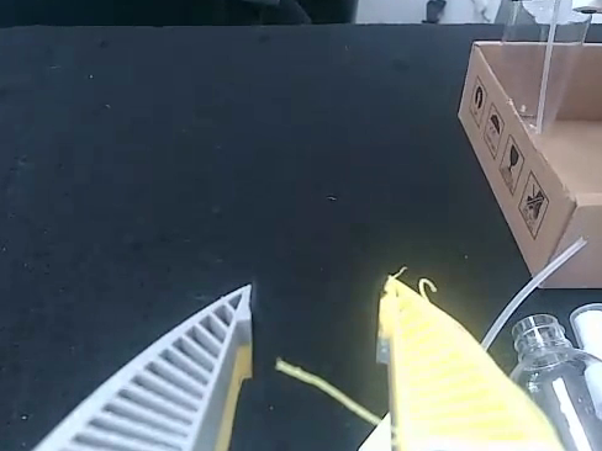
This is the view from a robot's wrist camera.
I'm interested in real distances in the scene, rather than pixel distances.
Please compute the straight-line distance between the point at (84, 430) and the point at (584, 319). 22.7 cm
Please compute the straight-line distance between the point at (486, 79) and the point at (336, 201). 12.3 cm
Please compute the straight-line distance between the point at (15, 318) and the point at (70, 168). 10.9 cm
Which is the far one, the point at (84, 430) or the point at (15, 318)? the point at (15, 318)
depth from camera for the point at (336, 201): 32.1 cm
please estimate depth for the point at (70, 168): 33.7 cm
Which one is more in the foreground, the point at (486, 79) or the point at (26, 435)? the point at (26, 435)
